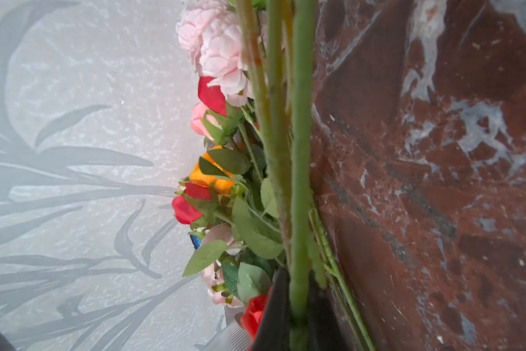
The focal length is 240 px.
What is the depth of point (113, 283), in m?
0.477
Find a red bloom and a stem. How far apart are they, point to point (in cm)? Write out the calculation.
Red bloom: at (210, 95), depth ≈ 24.4 cm
Stem: at (241, 126), depth ≈ 26.9 cm
Offset across the image ≈ 3.8 cm
Depth offset = 26.9 − 24.4 = 2.5 cm
Straight-line distance = √(offset across the image² + depth offset²) = √(3.8² + 2.5²) = 4.5 cm
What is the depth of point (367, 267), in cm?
19.8
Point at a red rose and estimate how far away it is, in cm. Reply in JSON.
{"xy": [251, 319], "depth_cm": 24.4}
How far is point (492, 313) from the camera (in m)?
0.132
